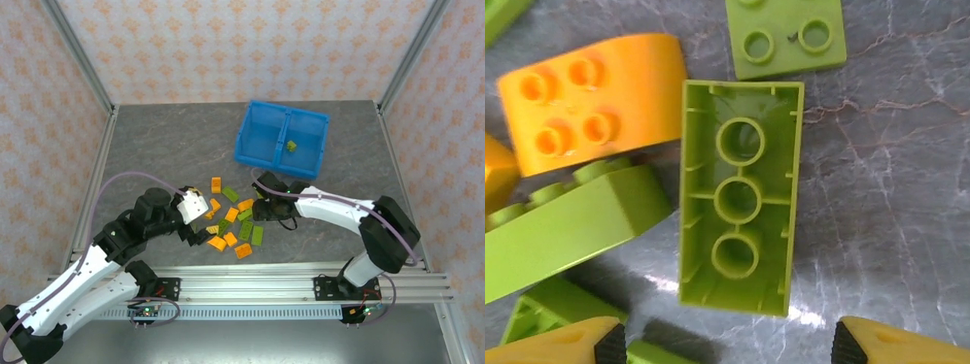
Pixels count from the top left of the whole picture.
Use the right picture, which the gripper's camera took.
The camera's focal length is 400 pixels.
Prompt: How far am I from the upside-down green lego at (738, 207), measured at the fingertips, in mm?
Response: about 36 millimeters

